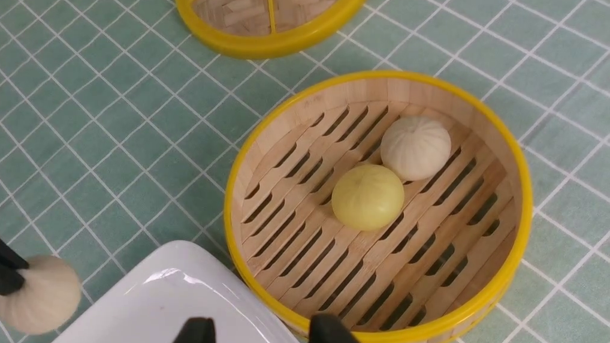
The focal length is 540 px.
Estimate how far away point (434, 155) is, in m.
0.413
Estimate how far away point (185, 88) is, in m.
0.583
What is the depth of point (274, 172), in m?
0.478
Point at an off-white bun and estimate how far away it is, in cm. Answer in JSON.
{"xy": [416, 138], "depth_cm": 41.4}
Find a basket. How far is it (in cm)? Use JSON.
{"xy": [411, 279], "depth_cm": 41.0}
